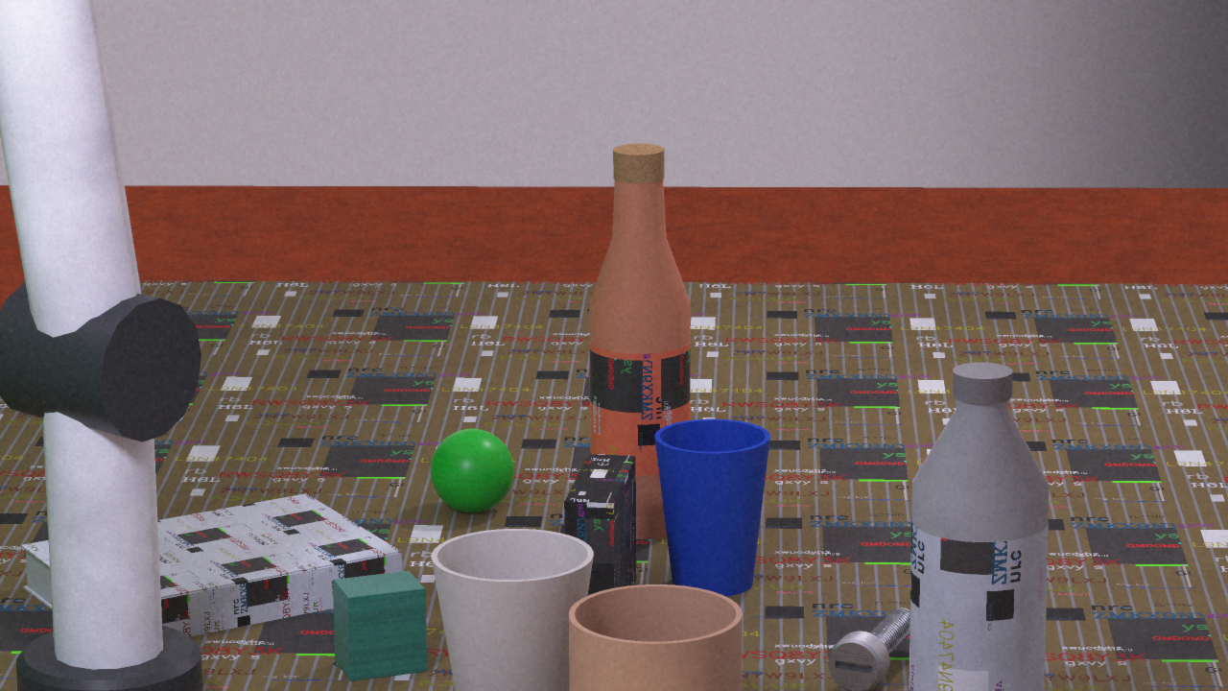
The depth of the bolt seen at (868, 653) is 2.00 m.
The depth of the cup seen at (713, 501) is 2.14 m.
From where the picture was taken, the point at (734, 499) is about 2.14 m away.
As far as I can tell, the point at (632, 461) is 2.16 m from the camera.
The bottle seen at (979, 548) lies at roughly 1.89 m from the camera.
The depth of the mug seen at (655, 640) is 1.94 m.
Of the point at (21, 541) and the point at (1202, 190), nearest the camera position is the point at (21, 541).
